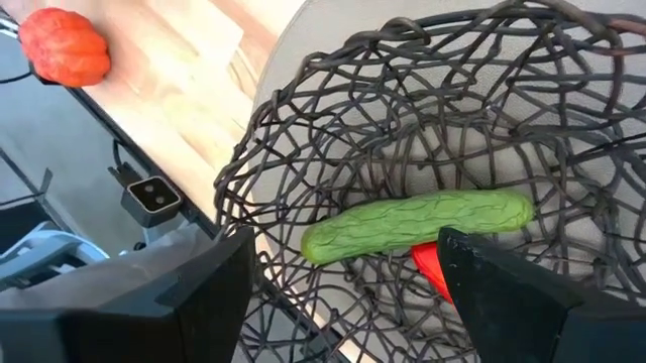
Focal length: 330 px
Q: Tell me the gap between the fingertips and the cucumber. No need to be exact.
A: 13 cm
